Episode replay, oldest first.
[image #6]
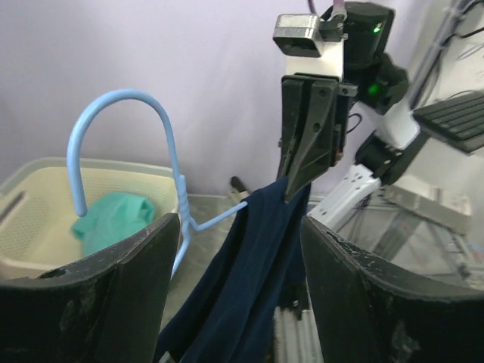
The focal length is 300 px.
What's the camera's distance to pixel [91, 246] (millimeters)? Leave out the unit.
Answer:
661
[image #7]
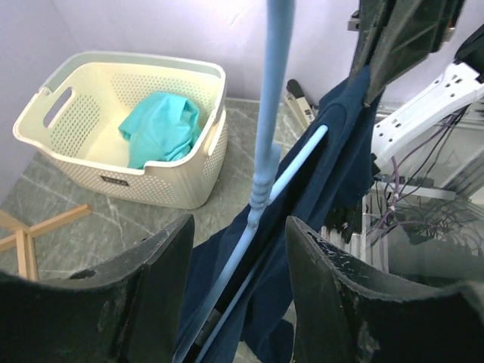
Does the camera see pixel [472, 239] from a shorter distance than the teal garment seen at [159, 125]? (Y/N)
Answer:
N.
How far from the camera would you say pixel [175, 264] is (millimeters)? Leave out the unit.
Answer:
119
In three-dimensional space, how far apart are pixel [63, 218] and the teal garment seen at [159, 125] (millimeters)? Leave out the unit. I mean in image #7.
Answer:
293
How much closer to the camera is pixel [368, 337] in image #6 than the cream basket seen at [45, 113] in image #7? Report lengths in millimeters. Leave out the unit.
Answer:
527
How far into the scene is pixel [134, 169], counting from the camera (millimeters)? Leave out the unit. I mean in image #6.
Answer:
706
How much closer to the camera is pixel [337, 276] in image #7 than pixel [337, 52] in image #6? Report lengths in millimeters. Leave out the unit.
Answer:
207
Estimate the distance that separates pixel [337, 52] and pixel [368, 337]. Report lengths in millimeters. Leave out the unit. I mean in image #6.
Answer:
279
